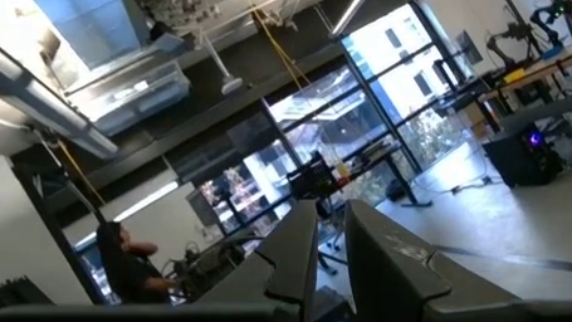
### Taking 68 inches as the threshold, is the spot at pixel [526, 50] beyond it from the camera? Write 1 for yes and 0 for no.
1

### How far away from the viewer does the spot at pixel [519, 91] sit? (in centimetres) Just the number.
320.4

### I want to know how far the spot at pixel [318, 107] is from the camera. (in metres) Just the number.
3.995

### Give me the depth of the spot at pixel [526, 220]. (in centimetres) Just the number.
249.8

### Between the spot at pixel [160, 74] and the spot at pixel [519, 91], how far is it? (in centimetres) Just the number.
296.1

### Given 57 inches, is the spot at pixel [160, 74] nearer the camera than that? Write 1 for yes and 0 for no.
0

